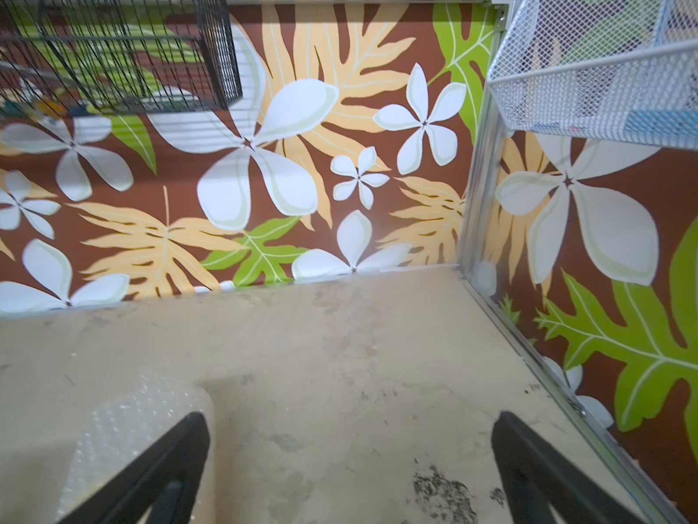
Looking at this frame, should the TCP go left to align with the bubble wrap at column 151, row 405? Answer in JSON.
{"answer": true}
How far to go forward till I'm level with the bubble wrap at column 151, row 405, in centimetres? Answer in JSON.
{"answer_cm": 9.7}
